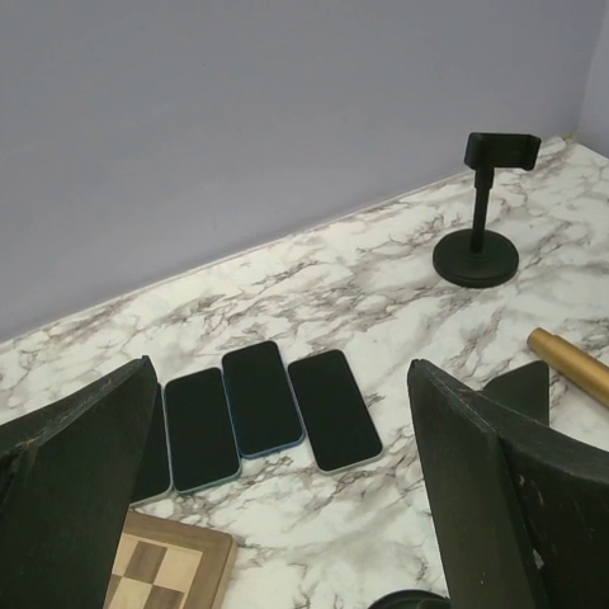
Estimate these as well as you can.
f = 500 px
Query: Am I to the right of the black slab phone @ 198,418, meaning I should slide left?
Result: Yep
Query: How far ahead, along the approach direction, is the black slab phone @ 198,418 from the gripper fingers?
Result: 0.181 metres
